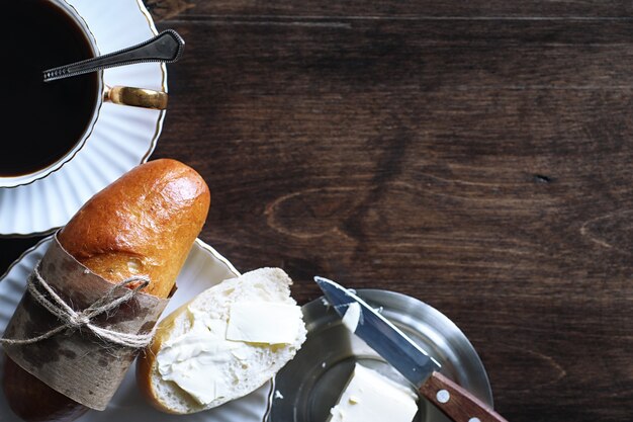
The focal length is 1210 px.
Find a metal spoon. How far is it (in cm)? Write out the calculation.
Pixel: (125, 57)
Opposite edges: (43, 76), (184, 41)
Apparent size = √((184 - 43)² + (76 - 41)²) = 145 px
Physical size ≈ 6.7 cm
Depth = focal length × physical size / apparent size = 1210 × 6.7 / 145 = 55.9 cm
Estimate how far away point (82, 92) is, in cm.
57.3
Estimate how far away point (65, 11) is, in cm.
56.3
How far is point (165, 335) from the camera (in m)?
0.585
